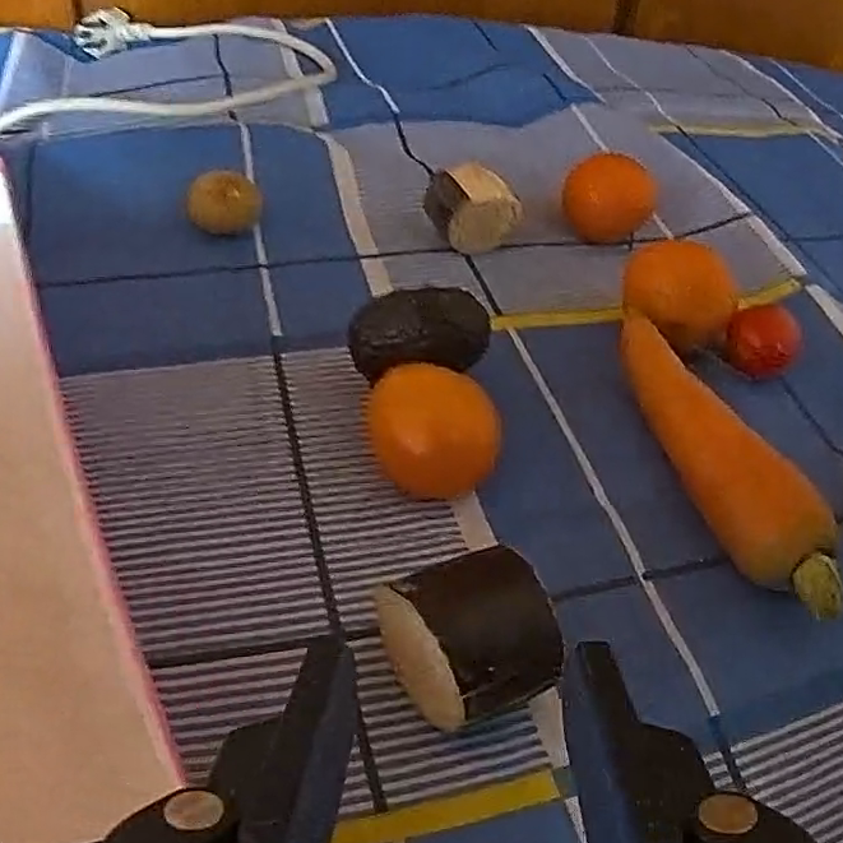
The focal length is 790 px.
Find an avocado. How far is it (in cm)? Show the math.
Position in the image: (417, 330)
Opposite edges: (348, 341), (491, 323)
Size in the image = √((491 − 348)² + (341 − 323)²) = 144 px
Real size ≈ 4.1 cm
Distance = focal length × real size ÷ size in the image = 790 × 4.1 ÷ 144 = 22.5 cm
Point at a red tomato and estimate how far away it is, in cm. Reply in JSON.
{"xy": [762, 338], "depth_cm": 25.1}
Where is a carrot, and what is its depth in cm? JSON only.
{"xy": [723, 459], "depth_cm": 20.4}
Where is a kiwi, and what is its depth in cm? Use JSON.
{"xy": [222, 200], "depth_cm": 27.3}
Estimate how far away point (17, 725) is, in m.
0.146
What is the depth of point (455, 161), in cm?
33.8
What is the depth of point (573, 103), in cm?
37.5
